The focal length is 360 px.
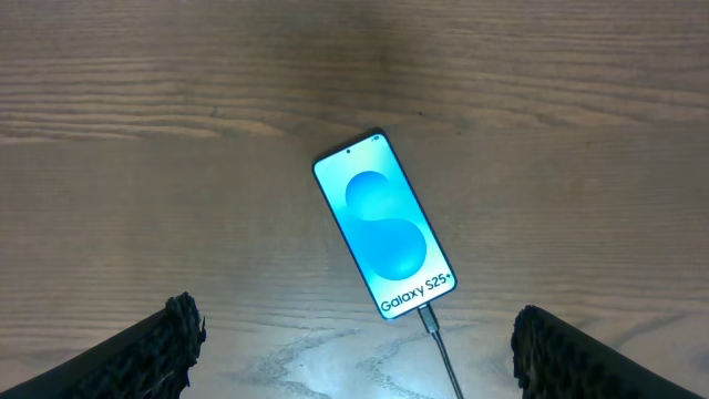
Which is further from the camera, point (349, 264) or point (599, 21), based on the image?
point (599, 21)

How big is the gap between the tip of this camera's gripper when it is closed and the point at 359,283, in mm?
236

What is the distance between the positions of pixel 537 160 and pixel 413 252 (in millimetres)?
148

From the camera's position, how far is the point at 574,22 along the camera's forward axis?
35.2cm

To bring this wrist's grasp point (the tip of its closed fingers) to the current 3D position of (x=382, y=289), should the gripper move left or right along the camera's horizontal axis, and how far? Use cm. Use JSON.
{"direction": "right", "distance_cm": 2.3}

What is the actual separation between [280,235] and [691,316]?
386 millimetres

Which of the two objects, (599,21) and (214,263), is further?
(599,21)

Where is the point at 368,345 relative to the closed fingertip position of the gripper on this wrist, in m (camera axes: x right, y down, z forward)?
(0.010, 0.097, 0.228)

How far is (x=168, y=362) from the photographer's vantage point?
90 mm

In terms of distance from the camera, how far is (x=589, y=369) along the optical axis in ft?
0.235

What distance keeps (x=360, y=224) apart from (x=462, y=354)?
14.9 centimetres

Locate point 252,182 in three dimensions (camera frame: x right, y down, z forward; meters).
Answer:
(-0.098, -0.016, 0.334)

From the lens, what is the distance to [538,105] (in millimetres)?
344

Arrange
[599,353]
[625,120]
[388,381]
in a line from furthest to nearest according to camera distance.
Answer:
[625,120] → [388,381] → [599,353]

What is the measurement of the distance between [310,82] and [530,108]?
21.1 centimetres

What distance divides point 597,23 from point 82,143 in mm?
511

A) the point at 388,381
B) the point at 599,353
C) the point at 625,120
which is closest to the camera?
the point at 599,353

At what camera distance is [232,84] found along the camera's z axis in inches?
13.45

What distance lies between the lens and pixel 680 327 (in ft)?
1.077

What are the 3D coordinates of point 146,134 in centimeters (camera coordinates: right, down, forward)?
(-19.9, -6.1, 33.6)

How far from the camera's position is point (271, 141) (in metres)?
0.337

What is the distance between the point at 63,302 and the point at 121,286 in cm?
5.3

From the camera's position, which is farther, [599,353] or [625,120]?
[625,120]

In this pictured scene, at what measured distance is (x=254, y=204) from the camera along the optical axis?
1.090 feet

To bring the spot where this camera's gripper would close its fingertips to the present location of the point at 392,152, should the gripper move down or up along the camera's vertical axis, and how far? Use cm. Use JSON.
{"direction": "up", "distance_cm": 7.7}

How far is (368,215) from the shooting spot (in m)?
0.324

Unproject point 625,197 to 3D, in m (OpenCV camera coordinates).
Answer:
(0.253, -0.002, 0.337)
